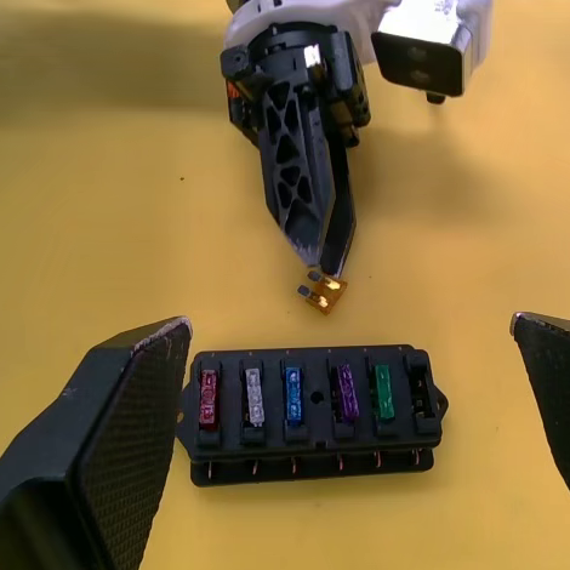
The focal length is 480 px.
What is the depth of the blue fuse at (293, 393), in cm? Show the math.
Actual size ≈ 2.0 cm
Edges: (293, 368), (293, 425)
Size in pixels = 425 − 368 = 57 px
Depth = focal length × actual size / size in pixels = 480 × 2.0 / 57 = 16.8 cm
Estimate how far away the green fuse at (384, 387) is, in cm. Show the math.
Actual size ≈ 2.0 cm
Edges: (382, 364), (387, 419)
Size in pixels = √((387 − 382)² + (419 − 364)²) = 55 px
Depth = focal length × actual size / size in pixels = 480 × 2.0 / 55 = 17.5 cm
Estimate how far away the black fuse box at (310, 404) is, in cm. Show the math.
Actual size ≈ 4.8 cm
Edges: (308, 348), (314, 476)
Size in pixels = √((314 − 308)² + (476 − 348)²) = 128 px
Depth = focal length × actual size / size in pixels = 480 × 4.8 / 128 = 18.0 cm
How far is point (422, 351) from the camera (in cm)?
17.9
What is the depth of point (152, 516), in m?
0.079
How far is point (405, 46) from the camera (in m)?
0.199
